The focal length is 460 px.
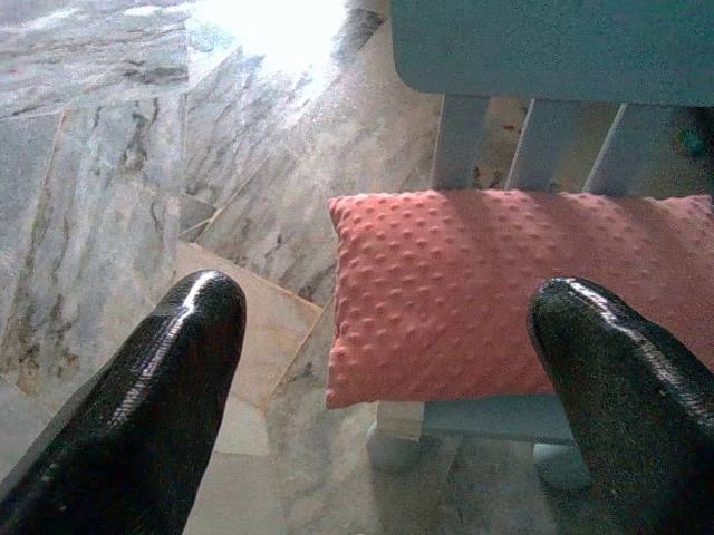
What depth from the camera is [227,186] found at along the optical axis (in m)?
1.045

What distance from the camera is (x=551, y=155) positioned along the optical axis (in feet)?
1.693

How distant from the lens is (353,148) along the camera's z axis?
3.578 ft

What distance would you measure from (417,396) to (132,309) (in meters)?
0.684

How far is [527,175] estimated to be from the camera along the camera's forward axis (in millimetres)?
536

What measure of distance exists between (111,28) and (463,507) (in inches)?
62.43

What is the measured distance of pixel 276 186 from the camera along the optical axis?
40.98 inches

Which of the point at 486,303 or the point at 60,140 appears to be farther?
the point at 60,140

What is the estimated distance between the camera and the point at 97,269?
94.7 centimetres

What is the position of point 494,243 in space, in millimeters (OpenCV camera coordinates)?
(140, -26, 483)

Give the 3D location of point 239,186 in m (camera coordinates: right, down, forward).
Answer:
(-0.285, -0.188, 1.044)

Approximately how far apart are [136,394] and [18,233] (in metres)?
1.195

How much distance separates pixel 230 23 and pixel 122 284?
0.890 m

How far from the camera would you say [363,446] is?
76.1 centimetres

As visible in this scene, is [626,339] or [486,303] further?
[486,303]

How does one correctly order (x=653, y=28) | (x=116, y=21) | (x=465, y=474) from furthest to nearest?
(x=116, y=21), (x=465, y=474), (x=653, y=28)

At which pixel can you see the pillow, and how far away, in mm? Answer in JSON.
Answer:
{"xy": [501, 290], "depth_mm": 455}

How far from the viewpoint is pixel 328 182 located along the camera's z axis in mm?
1042
